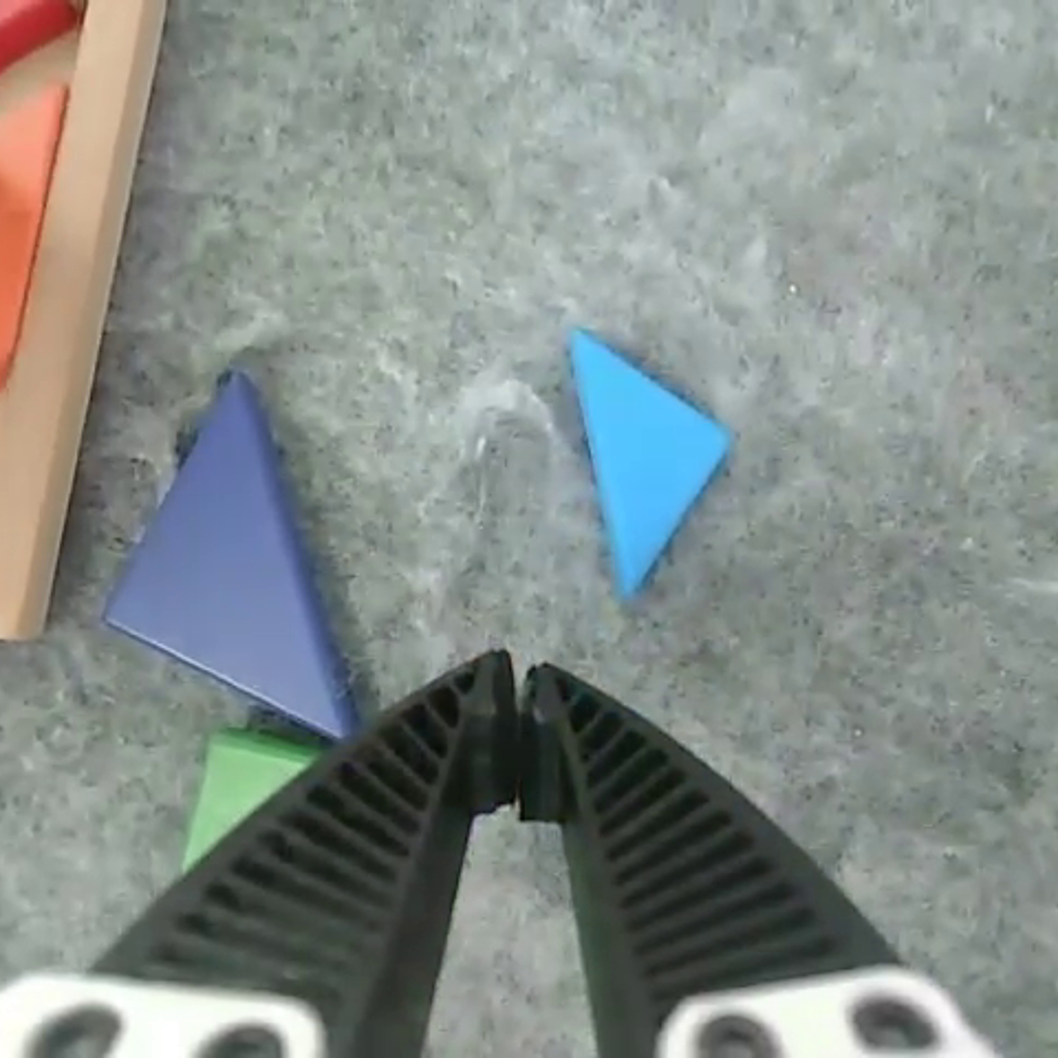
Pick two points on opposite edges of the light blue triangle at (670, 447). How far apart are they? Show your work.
Real span ~ 2.5 cm
Endpoints: (591, 465), (727, 436)
Span in pixels = sqrt((727 - 591)**2 + (465 - 436)**2) = 139 px
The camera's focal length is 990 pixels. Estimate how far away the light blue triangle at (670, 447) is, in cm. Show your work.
Depth = focal length * real span / span in pixels = 990 * 2.5 / 139 = 17.8 cm
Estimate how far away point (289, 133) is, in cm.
18.3
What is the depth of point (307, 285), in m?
0.181
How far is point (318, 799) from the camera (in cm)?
10.1
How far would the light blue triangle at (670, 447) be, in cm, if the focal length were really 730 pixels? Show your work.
Depth = focal length * real span / span in pixels = 730 * 2.5 / 139 = 13.1 cm
